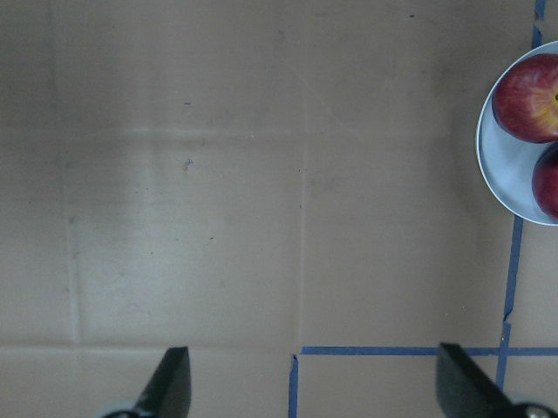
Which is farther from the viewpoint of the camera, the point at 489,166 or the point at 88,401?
the point at 88,401

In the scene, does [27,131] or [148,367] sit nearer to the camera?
[27,131]

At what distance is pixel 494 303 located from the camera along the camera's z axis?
0.444 metres

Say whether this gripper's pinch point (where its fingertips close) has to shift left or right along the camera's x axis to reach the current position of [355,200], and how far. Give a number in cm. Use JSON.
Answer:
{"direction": "right", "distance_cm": 6.4}

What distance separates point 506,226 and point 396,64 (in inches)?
8.22

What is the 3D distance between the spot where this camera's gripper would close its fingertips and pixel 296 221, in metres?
0.271

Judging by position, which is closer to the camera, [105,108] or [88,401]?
[105,108]

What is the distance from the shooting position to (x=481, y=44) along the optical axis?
400 millimetres

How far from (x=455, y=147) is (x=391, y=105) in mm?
80

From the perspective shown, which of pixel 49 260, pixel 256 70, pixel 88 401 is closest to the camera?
pixel 256 70

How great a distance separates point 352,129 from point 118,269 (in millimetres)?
289

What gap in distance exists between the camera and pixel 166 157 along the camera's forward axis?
1.357 ft

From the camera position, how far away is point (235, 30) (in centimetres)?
39.5

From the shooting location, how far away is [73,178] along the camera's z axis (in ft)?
1.362

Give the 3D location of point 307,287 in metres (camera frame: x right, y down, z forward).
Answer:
(0.025, 0.089, 0.439)

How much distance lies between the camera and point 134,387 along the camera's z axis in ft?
1.489

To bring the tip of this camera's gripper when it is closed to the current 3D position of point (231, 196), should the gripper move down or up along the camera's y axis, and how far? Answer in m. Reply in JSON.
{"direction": "up", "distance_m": 0.070}

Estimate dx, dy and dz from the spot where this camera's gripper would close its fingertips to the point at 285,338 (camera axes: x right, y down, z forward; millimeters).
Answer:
(-9, 87, 288)

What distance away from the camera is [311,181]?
420 millimetres

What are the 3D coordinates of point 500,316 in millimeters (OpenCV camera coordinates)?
(241, 123, 447)

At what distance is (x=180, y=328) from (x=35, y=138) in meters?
0.249

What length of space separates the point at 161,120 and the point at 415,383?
401mm

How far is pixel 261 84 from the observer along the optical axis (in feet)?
1.324

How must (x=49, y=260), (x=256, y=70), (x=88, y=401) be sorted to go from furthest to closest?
1. (x=88, y=401)
2. (x=49, y=260)
3. (x=256, y=70)

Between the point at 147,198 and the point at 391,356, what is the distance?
12.54 inches

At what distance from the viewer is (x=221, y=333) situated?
44.5 cm

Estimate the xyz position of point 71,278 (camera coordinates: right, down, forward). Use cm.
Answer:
(-22.9, 7.7, 43.2)
